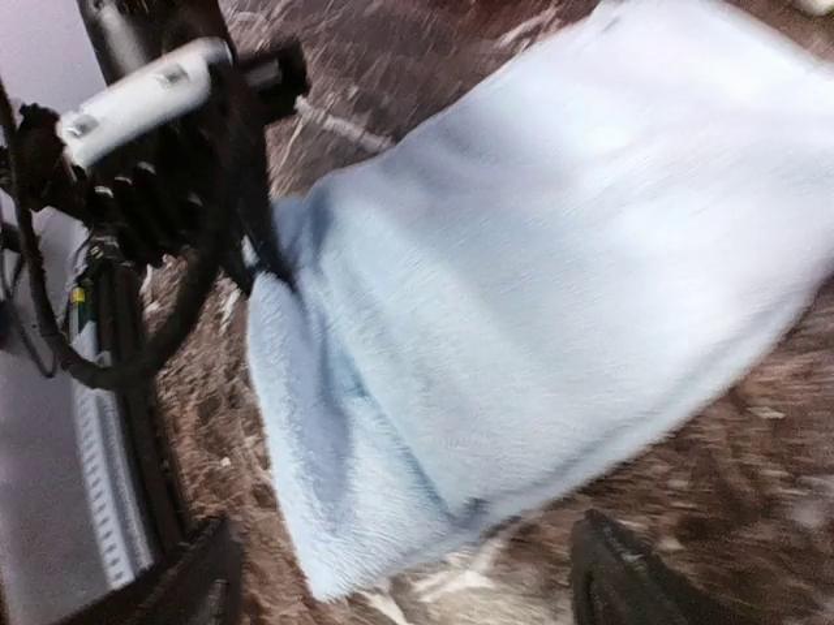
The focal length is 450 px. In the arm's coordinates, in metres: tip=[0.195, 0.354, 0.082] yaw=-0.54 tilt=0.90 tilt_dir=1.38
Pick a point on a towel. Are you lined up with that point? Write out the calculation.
Towel: pixel (537, 283)
Where the gripper would land, going straight down: (468, 521)
Error right in the image ≈ 0.030 m
Error up in the image ≈ 0.080 m
Image right, in the arm's axes = (cos(yaw), sin(yaw)) = (cos(-0.54), sin(-0.54)) = (0.858, -0.514)
Image up, in the arm's axes = (-sin(yaw), cos(yaw)) = (0.514, 0.858)
Move = error right * image right + error up * image up = 0.030 * (0.858, -0.514) + 0.080 * (0.514, 0.858) = (0.067, 0.053) m
New position = tip + move = (0.195, 0.354) + (0.067, 0.053) = (0.262, 0.407) m
Distance to move = sqrt(0.067^2 + 0.053^2) = 0.085 m
Lined up (within 0.02 m)? 0.085 >= 0.02, so no
